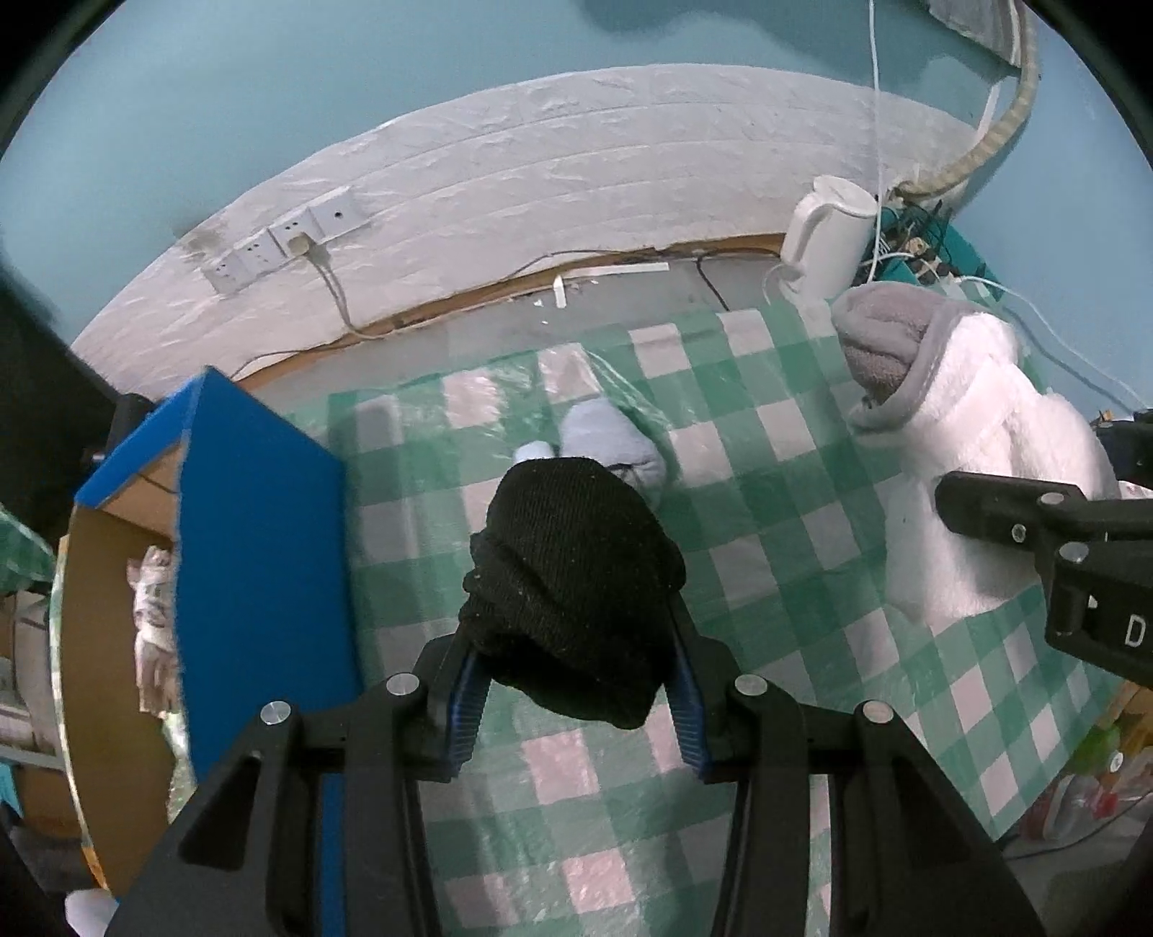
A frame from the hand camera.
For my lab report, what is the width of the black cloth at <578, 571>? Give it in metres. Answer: Around 0.043 m
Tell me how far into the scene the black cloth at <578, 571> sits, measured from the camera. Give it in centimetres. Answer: Around 8.5 cm
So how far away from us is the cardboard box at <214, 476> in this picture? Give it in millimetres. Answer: Around 133 mm
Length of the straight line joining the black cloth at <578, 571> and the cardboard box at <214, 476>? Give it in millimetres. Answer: Around 153 mm
